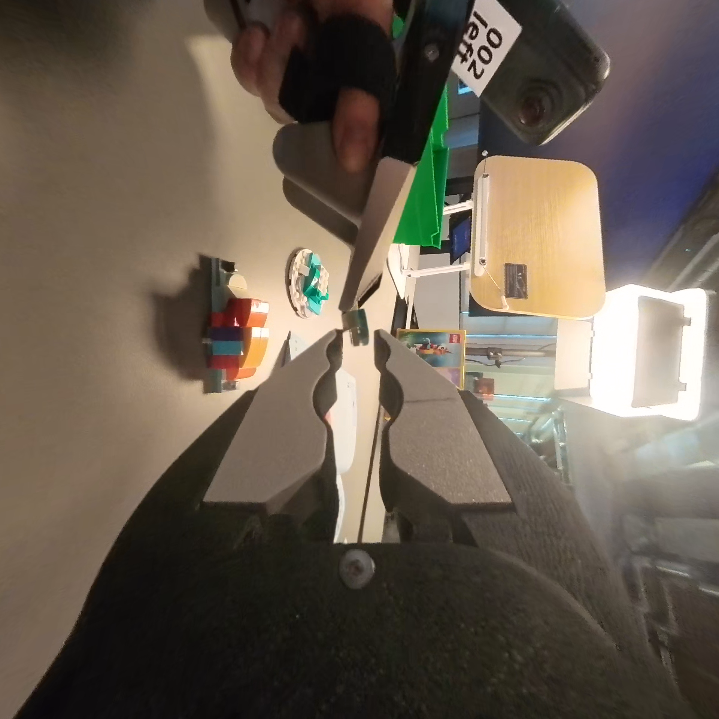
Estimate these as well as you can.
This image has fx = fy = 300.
<question>The surface at column 259, row 349 closer than 10 centimetres to the lens?
[1] Yes
[2] No</question>
<answer>[2] No</answer>
<question>What depth does the camera see the surface at column 18, row 35 at?
[1] 30.2 centimetres
[2] 10.1 centimetres
[3] 17.4 centimetres
[4] 52.2 centimetres</question>
<answer>[2] 10.1 centimetres</answer>
<question>Could you estimate how far the surface at column 17, row 217 is from the camera?
[1] 10.2 centimetres
[2] 7.2 centimetres
[3] 14.4 centimetres</question>
<answer>[1] 10.2 centimetres</answer>
<question>The surface at column 710, row 494: less than 590 centimetres from camera?
[1] No
[2] Yes</question>
<answer>[2] Yes</answer>
